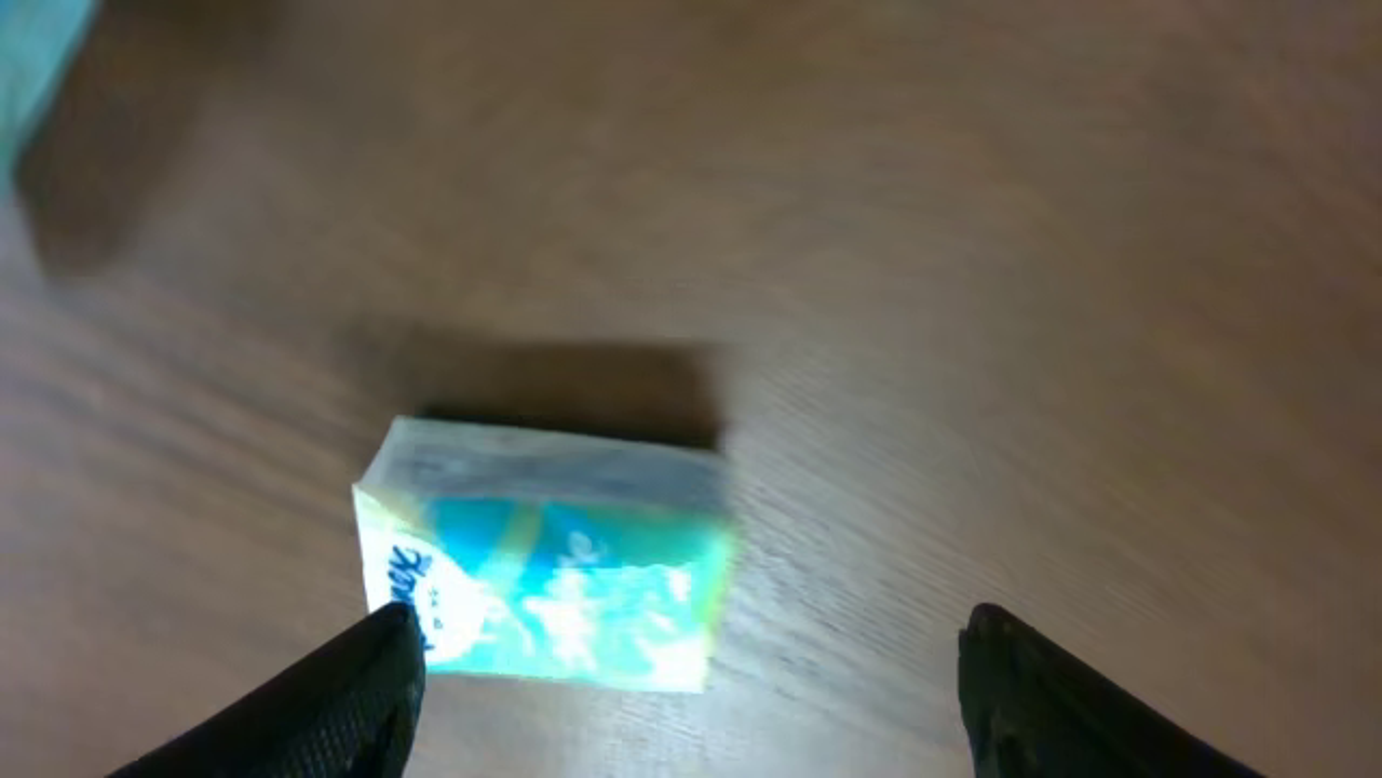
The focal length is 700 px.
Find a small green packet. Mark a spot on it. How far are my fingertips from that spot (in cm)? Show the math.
Where the fingertips would meet: pixel (683, 644), depth: about 9.5 cm
Small green packet: pixel (549, 556), depth: about 13.1 cm
Forward = object depth - fingertip depth = 13.1 - 9.5 = 3.6 cm
Right of the fingertips: about -2.5 cm
Down from the fingertips: about -0.3 cm
Total distance = sqrt(forward^2 + right^2 + down^2) = sqrt(3.6^2 + (-2.5)^2 + (-0.3)^2) = 4.4 cm
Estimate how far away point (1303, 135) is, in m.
0.137
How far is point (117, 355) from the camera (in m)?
0.143
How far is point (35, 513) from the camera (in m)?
0.158
